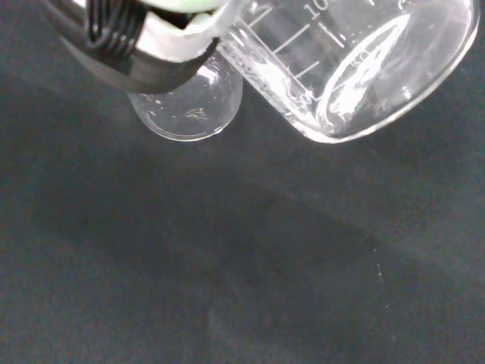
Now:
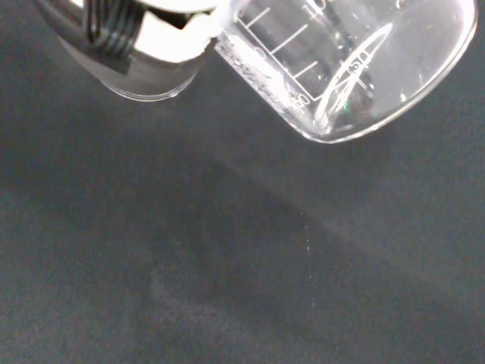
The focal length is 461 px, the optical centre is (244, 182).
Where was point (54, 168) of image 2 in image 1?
[109, 214]
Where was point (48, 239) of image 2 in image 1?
[105, 283]
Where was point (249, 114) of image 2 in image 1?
[296, 139]
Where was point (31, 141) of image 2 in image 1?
[87, 191]
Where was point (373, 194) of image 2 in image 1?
[450, 206]
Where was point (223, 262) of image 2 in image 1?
[284, 294]
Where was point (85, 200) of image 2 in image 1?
[138, 242]
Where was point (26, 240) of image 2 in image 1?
[85, 286]
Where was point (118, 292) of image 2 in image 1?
[175, 333]
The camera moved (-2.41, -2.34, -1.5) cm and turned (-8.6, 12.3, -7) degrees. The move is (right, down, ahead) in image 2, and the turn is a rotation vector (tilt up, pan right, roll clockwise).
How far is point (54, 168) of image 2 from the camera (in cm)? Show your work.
In image 1: (109, 214)
Lens distortion: small
Corrected for the turn = (109, 214) rotated by (8.6, -12.3, 7) degrees = (-7, 119)
Shift in x = -7 - 54 = -61 px
Pixels from centre = -7 - 244 = -251 px
Depth = (focal length · move right - pixels from centre · move ahead) / shift = (461 · (-2.41) - (-251) · (-1.5)) / (-61) = (-1111.01 - 376.5) / (-61) = -1487.51 / (-61) = 24.4 cm
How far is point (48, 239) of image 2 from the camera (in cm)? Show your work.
In image 1: (105, 283)
Lens distortion: small
Corrected for the turn = (105, 283) rotated by (8.6, -12.3, 7) degrees = (-16, 193)
Shift in x = -16 - 48 = -64 px
Pixels from centre = -16 - 244 = -260 px
Depth = (focal length · move right - pixels from centre · move ahead) / shift = (461 · (-2.41) - (-260) · (-1.5)) / (-64) = (-1111.01 - 390) / (-64) = -1501.01 / (-64) = 23.5 cm
